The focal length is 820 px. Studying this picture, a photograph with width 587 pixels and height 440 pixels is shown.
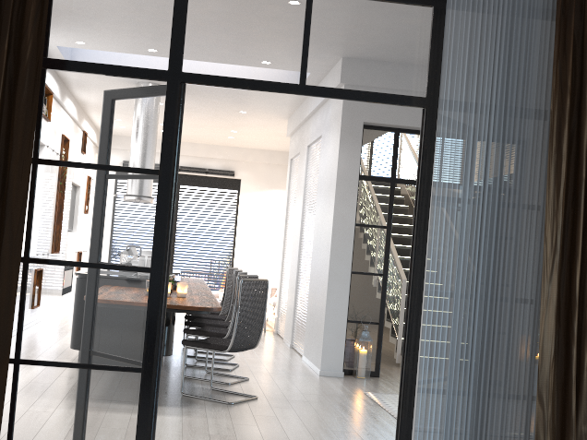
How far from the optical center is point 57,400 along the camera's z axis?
13.6 ft

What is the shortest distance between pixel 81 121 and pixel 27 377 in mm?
1354

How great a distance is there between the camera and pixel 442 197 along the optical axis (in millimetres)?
4212

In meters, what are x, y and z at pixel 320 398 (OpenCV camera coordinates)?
(0.24, 1.57, 7.22)

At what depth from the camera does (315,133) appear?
10400 mm

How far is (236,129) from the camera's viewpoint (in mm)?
14409

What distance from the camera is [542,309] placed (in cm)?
407

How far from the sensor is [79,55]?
4226mm

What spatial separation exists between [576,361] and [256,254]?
1294 cm

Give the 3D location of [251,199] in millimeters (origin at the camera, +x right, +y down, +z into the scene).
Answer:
(-872, -419, 16910)

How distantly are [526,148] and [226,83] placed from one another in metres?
1.59

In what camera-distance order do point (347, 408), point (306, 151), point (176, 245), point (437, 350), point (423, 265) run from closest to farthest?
point (437, 350), point (423, 265), point (347, 408), point (306, 151), point (176, 245)

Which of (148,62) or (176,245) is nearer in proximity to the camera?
(148,62)

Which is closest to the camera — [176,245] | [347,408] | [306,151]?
[347,408]

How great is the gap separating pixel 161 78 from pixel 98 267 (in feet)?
3.41

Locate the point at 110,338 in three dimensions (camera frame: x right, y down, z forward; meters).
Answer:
(-0.95, 0.62, 4.20)

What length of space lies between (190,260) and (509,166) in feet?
43.1

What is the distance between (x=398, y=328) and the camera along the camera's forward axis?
10.0 m

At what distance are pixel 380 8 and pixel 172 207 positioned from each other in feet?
5.08

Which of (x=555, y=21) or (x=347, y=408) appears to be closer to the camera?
(x=555, y=21)

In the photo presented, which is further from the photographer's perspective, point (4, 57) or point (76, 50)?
point (76, 50)

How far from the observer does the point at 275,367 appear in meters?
8.87

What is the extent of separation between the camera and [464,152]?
4.21 m
